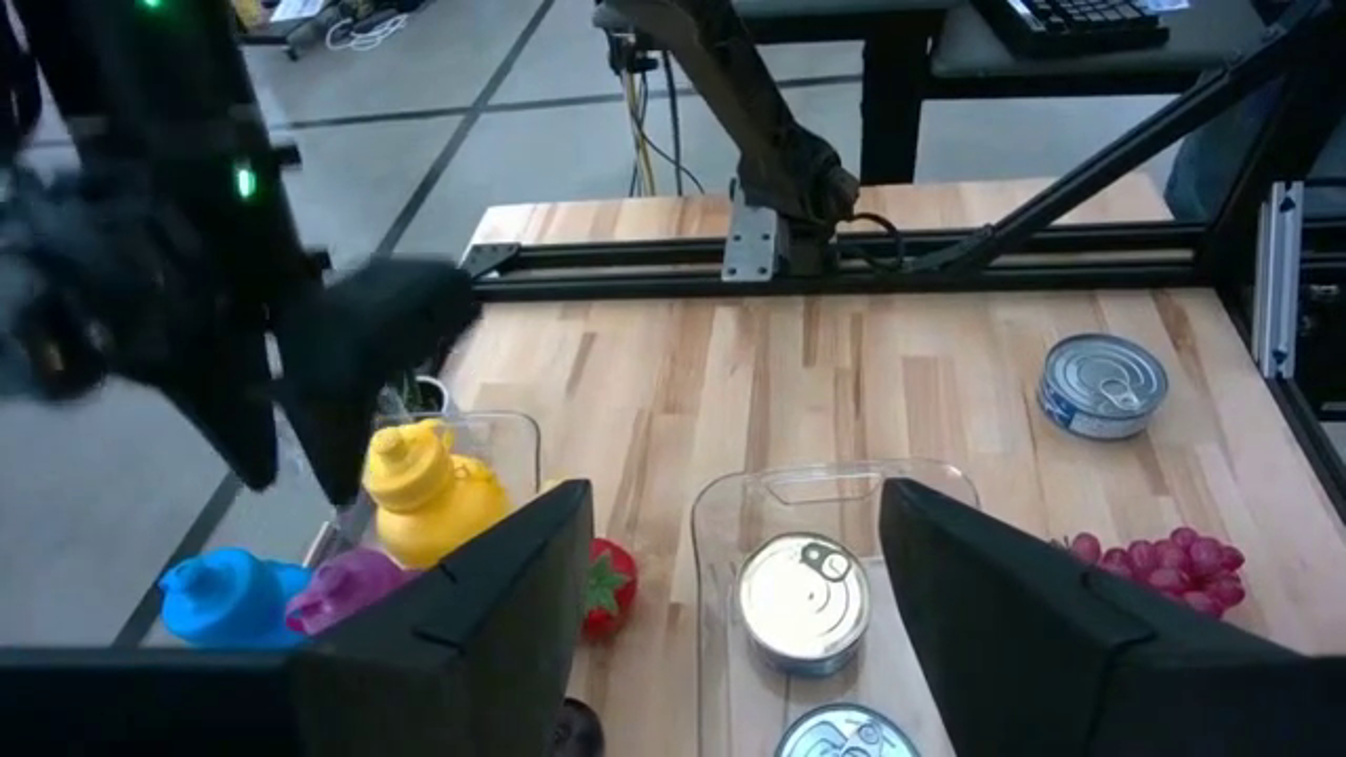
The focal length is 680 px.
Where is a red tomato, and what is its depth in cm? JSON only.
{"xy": [610, 589], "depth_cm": 44.9}
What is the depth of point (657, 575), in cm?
50.7
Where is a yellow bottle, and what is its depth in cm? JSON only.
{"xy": [436, 493], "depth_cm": 38.6}
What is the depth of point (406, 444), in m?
0.37
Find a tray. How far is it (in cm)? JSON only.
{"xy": [821, 497], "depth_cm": 52.9}
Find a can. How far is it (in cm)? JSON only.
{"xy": [802, 591], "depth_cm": 43.3}
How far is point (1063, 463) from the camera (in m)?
0.51
